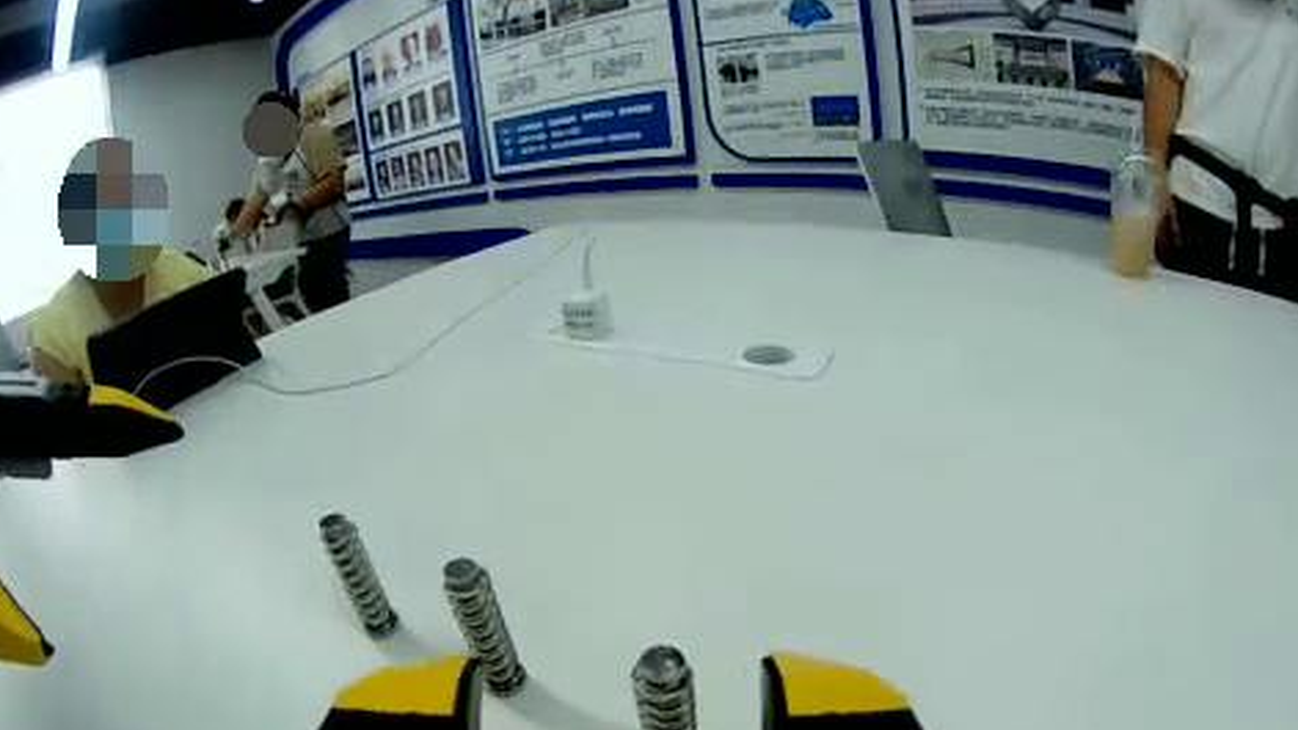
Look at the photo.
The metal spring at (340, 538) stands 2.2 inches high.
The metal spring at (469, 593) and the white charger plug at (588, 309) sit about 14.1 inches from each other.
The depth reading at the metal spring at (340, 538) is 7.9 inches.
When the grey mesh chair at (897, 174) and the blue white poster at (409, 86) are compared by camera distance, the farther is the blue white poster.
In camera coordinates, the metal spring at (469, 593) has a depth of 6.8 inches.
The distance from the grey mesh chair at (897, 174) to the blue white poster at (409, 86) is 116.8 inches.
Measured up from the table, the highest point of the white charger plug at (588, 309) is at 1.6 inches.
